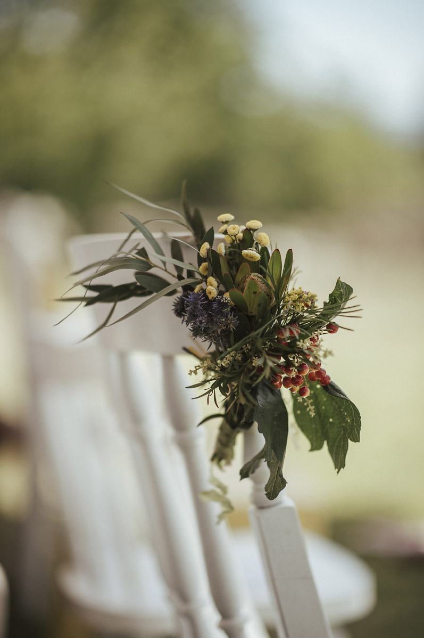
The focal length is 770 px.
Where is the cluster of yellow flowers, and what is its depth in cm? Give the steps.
Location: (230, 239)
Edge pixels: (194, 292), (254, 219)
Span in pixels = √((254 − 194)² + (292 − 219)²) = 94 px
Real span ≈ 8.8 cm
Distance = focal length × real span / span in pixels = 770 × 8.8 / 94 = 72.1 cm
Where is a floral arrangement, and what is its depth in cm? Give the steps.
Location: (243, 335)
Edge pixels: (121, 189), (343, 465)
Span in pixels = √((343 − 121)² + (465 − 189)²) = 354 px
Real span ≈ 32.9 cm
Distance = focal length × real span / span in pixels = 770 × 32.9 / 354 = 71.6 cm
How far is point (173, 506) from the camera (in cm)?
94.9
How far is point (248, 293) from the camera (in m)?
0.701
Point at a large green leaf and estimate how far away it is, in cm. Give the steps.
Location: (272, 438)
Edge pixels: (264, 382), (271, 499)
Span in pixels = √((271 − 264)² + (499 − 382)²) = 117 px
Real span ≈ 10.6 cm
Distance = focal length × real span / span in pixels = 770 × 10.6 / 117 = 69.8 cm
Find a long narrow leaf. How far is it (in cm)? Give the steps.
Location: (158, 296)
Edge pixels: (109, 324), (202, 279)
Span in pixels = √((202 − 109)² + (324 − 279)²) = 103 px
Real span ≈ 9.4 cm
Distance = focal length × real span / span in pixels = 770 × 9.4 / 103 = 70.3 cm
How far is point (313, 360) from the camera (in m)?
0.699
